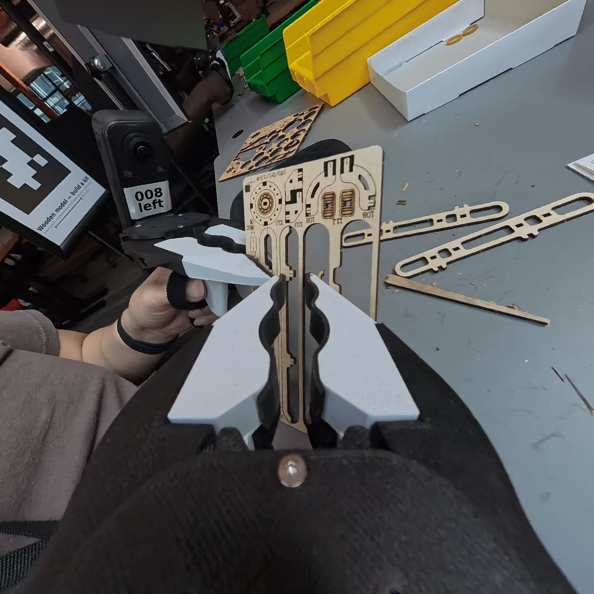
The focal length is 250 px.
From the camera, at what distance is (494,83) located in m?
0.28

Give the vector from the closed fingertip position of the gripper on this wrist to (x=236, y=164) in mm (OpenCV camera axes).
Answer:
(-119, -249, 342)

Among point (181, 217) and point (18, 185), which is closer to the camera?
point (181, 217)

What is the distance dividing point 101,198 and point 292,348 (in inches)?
28.84

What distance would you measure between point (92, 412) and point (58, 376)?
5.1cm

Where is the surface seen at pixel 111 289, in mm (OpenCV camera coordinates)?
(-1687, -69, 2271)

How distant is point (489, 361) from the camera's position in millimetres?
143

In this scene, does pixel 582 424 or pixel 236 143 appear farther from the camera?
pixel 236 143

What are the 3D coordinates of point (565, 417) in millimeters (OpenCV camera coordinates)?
(127, 57, 118)

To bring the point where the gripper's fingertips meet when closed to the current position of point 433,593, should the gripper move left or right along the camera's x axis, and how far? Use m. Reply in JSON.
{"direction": "right", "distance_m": 0.022}

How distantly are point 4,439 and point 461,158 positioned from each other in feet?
1.43

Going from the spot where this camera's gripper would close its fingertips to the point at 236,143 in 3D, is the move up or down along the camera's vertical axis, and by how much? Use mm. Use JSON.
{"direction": "up", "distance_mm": 362}

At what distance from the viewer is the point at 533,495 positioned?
0.11 metres

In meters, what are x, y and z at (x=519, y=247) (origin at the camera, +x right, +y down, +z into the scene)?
(0.151, -0.034, 0.169)

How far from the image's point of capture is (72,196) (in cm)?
59.1

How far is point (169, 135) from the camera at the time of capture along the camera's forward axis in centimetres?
83.8

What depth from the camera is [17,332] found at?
0.922 ft

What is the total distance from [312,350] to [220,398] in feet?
0.44

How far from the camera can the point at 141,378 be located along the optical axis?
336 millimetres

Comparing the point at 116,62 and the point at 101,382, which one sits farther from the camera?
the point at 116,62

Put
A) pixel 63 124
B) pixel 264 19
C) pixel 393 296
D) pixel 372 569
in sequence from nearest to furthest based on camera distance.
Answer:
pixel 372 569 < pixel 393 296 < pixel 63 124 < pixel 264 19

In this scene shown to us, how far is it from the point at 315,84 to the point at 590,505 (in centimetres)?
53.3

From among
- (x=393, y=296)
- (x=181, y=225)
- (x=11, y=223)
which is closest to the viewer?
(x=393, y=296)

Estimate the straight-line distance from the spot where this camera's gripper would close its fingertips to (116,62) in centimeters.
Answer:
70.5

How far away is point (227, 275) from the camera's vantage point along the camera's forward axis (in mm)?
163

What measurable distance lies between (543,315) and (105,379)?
14.48 inches

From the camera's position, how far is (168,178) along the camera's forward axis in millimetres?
228
